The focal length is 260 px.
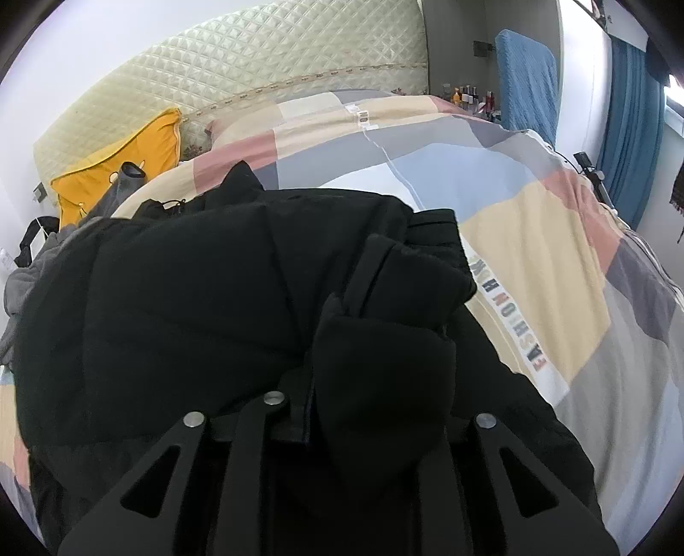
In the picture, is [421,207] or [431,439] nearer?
[431,439]

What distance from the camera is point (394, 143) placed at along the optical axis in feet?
1.416

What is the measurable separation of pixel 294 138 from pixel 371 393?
0.557 metres

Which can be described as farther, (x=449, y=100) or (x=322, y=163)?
(x=449, y=100)

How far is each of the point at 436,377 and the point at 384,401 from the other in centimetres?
1.7

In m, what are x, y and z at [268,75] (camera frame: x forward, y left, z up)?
(0.673, 0.241, 0.705)

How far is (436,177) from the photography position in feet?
1.162

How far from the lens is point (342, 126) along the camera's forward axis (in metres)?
0.512

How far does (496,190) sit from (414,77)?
82.5 cm

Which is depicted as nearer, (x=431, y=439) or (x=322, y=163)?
(x=431, y=439)

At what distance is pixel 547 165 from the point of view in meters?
0.359

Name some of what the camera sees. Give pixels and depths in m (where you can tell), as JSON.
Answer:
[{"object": "black puffer jacket", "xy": [192, 300]}, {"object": "patchwork duvet", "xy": [534, 240], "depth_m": 0.264}]

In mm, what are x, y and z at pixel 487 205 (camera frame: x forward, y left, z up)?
(318, -210, 107)

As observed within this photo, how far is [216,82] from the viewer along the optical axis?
0.630 metres

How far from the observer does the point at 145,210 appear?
28.2 cm

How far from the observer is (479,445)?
0.058m

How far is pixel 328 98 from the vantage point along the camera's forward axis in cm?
62.1

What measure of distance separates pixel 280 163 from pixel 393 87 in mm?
716
